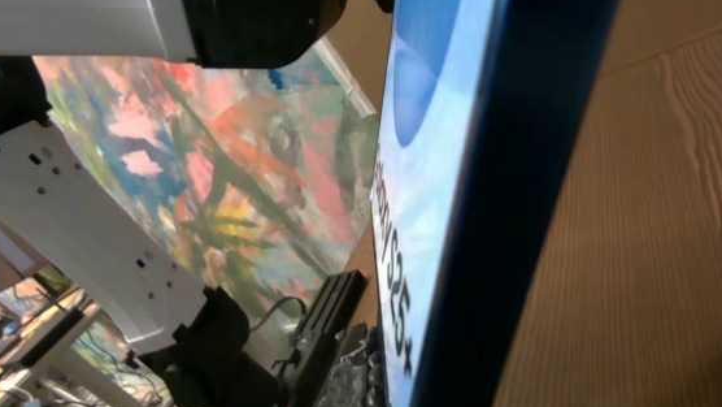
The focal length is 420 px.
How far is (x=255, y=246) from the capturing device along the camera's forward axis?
1.305m

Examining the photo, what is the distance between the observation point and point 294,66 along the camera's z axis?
2.832 feet

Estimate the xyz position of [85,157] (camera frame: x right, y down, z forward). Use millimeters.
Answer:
(-880, -145, 1367)

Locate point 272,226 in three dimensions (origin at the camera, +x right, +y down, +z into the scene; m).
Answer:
(-0.253, 0.066, 1.215)

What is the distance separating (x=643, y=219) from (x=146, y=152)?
123.6 centimetres

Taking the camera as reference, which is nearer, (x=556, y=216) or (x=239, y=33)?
(x=239, y=33)

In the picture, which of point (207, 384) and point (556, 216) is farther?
point (556, 216)

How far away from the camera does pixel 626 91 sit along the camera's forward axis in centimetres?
55.7

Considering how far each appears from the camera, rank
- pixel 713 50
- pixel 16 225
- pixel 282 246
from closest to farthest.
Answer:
pixel 16 225, pixel 713 50, pixel 282 246

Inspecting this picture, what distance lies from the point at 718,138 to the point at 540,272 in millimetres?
222

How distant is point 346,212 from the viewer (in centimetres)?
106.4

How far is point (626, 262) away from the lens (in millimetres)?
353

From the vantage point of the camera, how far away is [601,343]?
1.022 ft

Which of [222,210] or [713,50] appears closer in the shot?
[713,50]

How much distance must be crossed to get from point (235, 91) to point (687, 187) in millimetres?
868

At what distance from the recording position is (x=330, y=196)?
105.2cm

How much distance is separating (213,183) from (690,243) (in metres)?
1.111

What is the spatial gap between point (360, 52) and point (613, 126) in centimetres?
44.6

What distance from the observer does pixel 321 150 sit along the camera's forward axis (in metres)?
0.972

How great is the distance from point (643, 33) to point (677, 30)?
4.0 cm

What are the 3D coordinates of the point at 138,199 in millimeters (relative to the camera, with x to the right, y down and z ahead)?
(-725, -13, 1395)

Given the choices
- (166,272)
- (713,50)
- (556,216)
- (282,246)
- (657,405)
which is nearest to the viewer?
(657,405)

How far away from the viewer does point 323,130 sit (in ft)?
3.065
